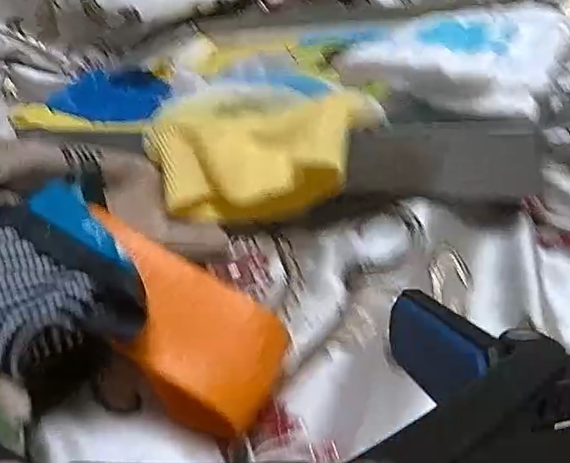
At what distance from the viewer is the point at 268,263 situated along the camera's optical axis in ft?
0.945

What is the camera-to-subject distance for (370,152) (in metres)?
0.287

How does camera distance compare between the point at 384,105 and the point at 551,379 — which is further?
the point at 384,105

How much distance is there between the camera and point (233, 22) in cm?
58.7

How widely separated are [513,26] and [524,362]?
24.9 cm

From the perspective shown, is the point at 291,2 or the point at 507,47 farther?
the point at 291,2

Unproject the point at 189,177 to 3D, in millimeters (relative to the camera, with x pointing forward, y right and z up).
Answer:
(273, -43, 24)

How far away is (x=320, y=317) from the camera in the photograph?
26.3cm

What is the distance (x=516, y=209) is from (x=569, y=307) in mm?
65

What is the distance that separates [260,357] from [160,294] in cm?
4.2

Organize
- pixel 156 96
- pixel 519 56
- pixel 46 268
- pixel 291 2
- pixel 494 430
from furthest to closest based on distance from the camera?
pixel 291 2
pixel 156 96
pixel 519 56
pixel 46 268
pixel 494 430

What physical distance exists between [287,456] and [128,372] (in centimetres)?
7.8

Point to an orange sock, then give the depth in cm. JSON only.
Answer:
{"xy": [197, 338], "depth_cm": 20.1}

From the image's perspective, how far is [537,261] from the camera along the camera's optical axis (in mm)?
278

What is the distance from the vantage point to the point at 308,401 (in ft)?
0.726

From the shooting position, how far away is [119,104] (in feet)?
1.588

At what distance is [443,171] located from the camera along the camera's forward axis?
0.287m

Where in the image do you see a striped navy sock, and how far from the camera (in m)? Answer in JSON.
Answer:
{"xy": [39, 293], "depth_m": 0.184}

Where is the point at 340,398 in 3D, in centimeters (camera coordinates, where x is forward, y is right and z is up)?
(22.5, 2.2, -6.2)
